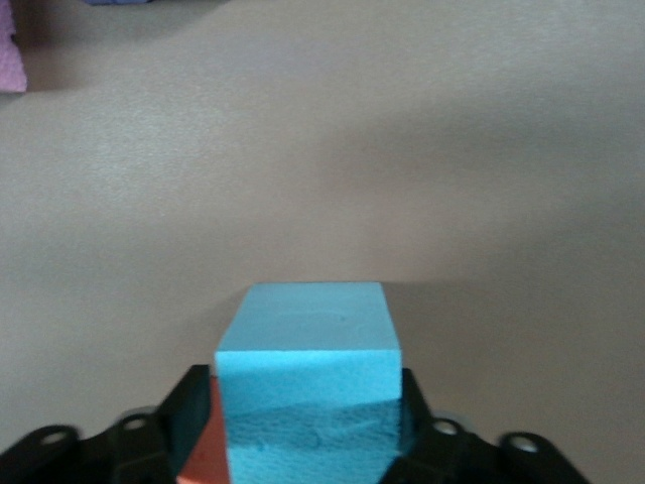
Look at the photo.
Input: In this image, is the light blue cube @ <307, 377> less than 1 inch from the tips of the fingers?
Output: no
